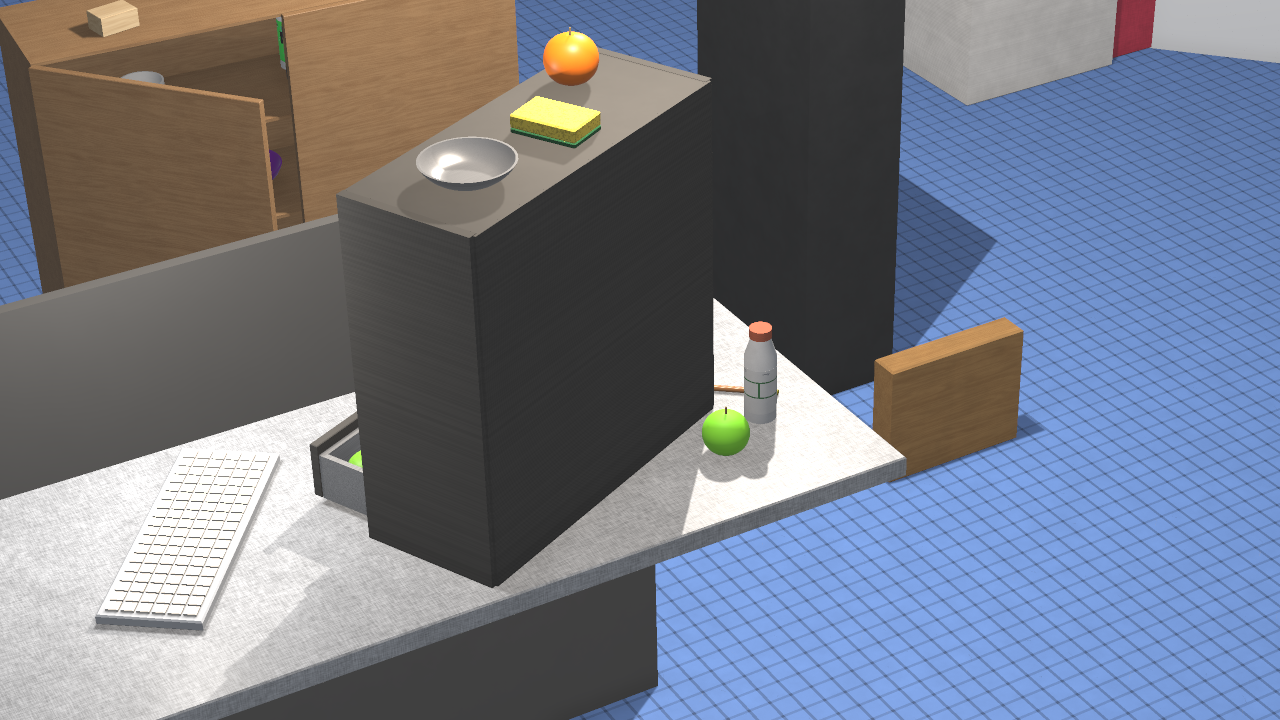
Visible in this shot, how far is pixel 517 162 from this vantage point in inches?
112.87

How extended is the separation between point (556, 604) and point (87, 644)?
3.868 ft

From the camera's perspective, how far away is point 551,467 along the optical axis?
2.99m

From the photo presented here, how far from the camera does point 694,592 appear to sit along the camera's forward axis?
14.333 ft

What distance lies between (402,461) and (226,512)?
0.27 metres

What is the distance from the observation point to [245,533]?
120.47 inches

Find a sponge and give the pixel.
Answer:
(555, 122)

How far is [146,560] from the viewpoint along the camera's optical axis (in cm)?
299.8

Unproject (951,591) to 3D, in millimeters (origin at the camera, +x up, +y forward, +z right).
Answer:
(-406, 4355, 546)

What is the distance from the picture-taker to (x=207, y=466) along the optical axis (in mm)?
3169

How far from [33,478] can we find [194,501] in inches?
14.42

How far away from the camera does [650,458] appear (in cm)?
318.8

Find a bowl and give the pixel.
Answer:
(467, 162)

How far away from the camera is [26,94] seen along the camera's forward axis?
13.642ft

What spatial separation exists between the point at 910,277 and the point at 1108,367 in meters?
0.52

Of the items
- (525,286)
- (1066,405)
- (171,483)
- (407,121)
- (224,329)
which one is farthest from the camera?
(1066,405)

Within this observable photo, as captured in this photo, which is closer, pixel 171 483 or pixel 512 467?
pixel 512 467

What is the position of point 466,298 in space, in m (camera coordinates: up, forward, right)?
(0.068, 2.760, -0.193)

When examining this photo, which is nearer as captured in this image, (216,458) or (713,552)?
(216,458)
